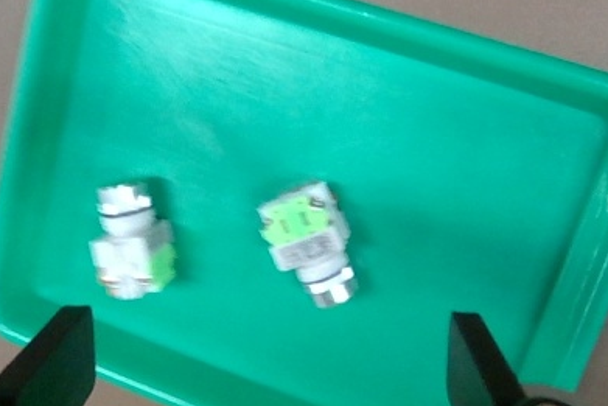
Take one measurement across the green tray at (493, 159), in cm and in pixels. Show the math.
Actual size: about 33.6 cm
Edges: (5, 140), (607, 314)
Apparent size = sqrt((607 - 5)^2 + (314 - 140)^2) = 627 px
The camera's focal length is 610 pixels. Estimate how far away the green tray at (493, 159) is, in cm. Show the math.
Depth = focal length * actual size / apparent size = 610 * 33.6 / 627 = 32.7 cm
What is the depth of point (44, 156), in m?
0.36
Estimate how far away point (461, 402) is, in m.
0.14
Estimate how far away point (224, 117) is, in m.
0.34
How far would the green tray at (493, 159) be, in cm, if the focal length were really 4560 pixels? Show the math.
Depth = focal length * actual size / apparent size = 4560 * 33.6 / 627 = 244.4 cm
